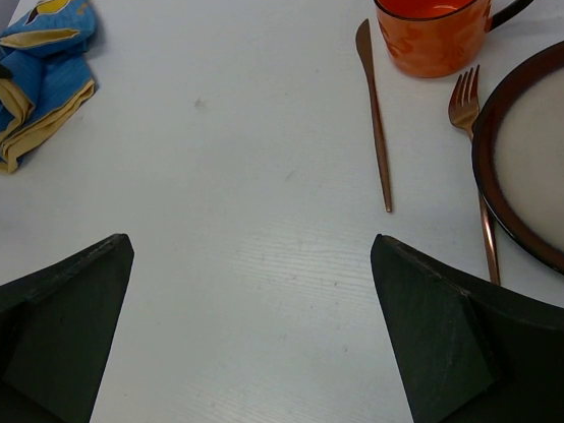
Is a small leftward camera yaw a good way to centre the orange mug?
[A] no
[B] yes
A
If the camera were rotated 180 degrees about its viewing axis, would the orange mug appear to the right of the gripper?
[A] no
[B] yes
A
